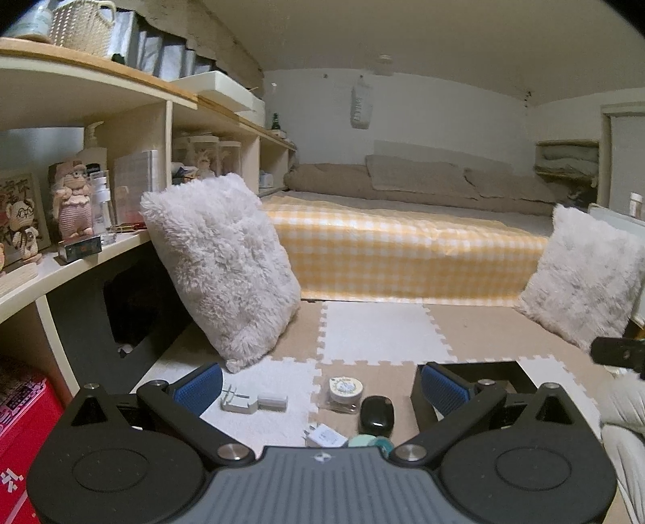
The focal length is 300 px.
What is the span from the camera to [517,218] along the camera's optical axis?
5.464ft

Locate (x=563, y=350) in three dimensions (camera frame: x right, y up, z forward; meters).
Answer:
(0.619, -0.145, 0.576)

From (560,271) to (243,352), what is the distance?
836 millimetres

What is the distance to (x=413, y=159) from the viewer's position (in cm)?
198.5

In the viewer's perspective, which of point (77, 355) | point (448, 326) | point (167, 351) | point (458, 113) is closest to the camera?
point (77, 355)

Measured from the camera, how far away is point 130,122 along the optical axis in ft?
1.425

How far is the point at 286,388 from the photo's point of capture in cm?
50.2

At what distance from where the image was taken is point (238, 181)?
0.677 meters

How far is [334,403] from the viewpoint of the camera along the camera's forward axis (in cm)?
45.4

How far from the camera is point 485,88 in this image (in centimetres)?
167.6

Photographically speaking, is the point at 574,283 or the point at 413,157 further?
the point at 413,157

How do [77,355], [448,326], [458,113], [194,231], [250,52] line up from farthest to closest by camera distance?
1. [458,113]
2. [250,52]
3. [448,326]
4. [194,231]
5. [77,355]

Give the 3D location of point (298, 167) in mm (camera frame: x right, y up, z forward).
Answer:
(-153, 828, 1851)

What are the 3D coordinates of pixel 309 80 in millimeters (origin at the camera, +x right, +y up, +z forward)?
(-94, 1571, 1803)

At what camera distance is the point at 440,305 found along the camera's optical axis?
0.828m

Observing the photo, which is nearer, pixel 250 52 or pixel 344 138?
pixel 250 52

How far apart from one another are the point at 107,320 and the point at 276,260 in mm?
377

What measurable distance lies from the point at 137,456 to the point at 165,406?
27 millimetres

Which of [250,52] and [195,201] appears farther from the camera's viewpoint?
[250,52]

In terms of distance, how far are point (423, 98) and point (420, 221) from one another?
65.76 inches

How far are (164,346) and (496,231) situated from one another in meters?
0.960

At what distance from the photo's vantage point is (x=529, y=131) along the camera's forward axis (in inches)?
70.21

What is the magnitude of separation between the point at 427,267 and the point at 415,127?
5.472ft
